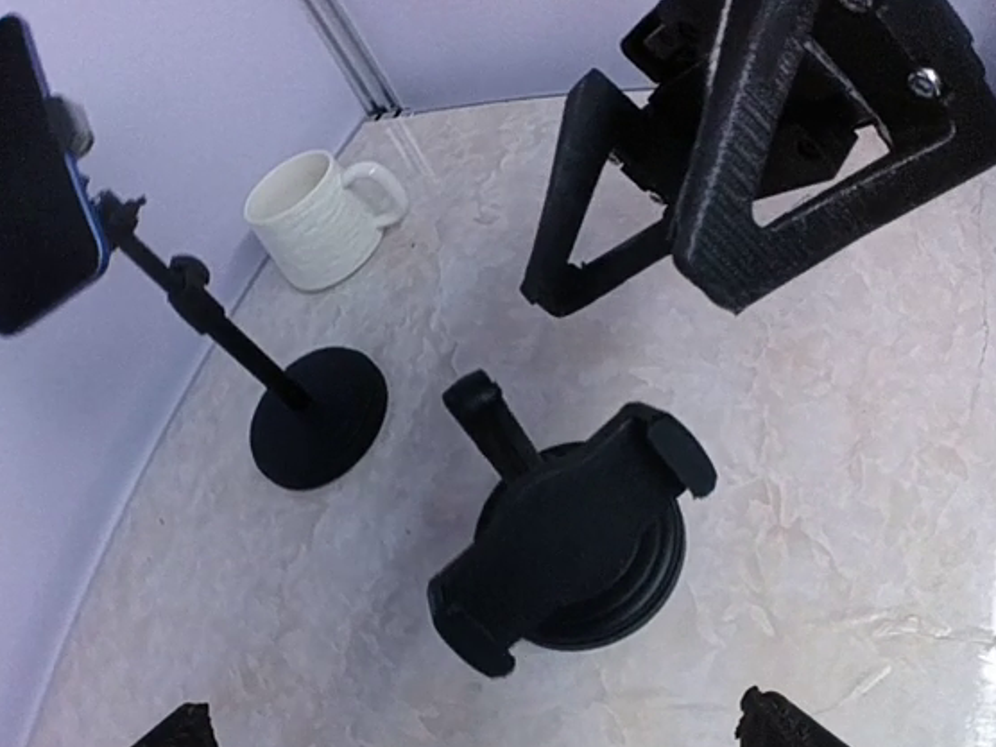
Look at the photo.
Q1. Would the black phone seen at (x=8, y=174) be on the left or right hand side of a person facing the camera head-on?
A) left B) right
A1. B

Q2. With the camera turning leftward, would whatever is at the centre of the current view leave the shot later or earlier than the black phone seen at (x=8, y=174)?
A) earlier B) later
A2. A

